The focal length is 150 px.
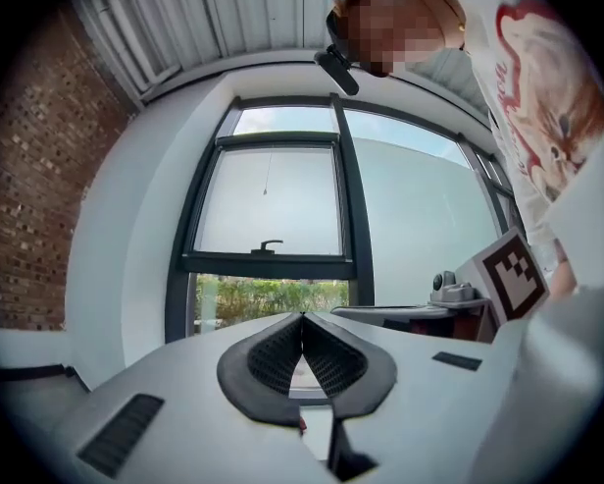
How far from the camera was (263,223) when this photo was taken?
0.746m

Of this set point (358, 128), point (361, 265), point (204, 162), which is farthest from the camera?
point (358, 128)

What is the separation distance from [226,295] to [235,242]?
0.293 metres

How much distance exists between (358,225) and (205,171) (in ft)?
3.131

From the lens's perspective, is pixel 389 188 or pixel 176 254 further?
pixel 389 188

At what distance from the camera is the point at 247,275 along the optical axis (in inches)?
25.93

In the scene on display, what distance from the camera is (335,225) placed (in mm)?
743

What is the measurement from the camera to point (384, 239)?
2.392ft

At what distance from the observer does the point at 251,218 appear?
2.471 feet

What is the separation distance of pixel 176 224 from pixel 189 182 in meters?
0.268

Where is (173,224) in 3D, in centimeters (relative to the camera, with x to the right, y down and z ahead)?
(-66.7, -9.0, 61.9)

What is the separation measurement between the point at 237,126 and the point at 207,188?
72.5 cm

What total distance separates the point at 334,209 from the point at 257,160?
595 millimetres

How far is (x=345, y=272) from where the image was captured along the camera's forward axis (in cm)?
65.5

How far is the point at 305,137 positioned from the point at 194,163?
0.722 meters

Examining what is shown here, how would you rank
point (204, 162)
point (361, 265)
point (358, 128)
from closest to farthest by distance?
1. point (361, 265)
2. point (204, 162)
3. point (358, 128)

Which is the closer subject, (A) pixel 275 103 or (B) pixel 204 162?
(B) pixel 204 162

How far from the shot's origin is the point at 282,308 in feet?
2.272

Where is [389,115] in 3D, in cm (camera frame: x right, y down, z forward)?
(89.0, -127.8, 108.6)

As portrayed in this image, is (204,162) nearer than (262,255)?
No

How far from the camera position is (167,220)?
57.5 cm

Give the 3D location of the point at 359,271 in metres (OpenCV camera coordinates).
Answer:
(0.250, 0.129, 0.615)

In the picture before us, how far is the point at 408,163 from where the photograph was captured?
35.39 inches
